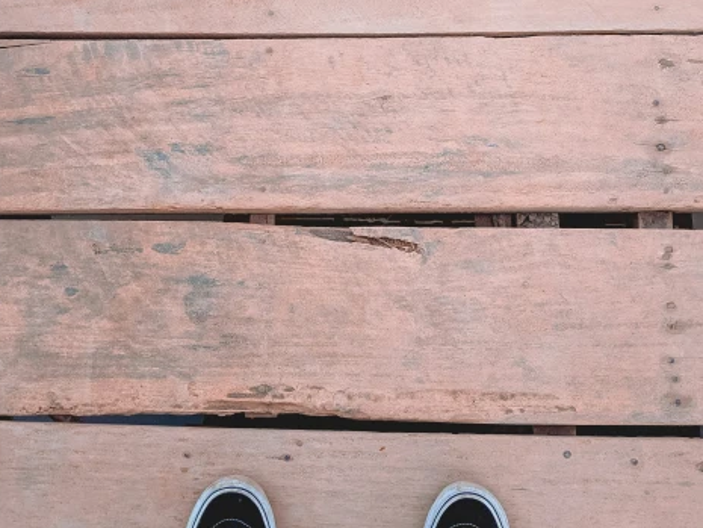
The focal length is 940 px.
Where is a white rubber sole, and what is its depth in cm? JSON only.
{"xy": [224, 490], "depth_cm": 93.5}
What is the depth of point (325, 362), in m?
0.947
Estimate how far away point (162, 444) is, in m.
0.952
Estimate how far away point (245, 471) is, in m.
0.951
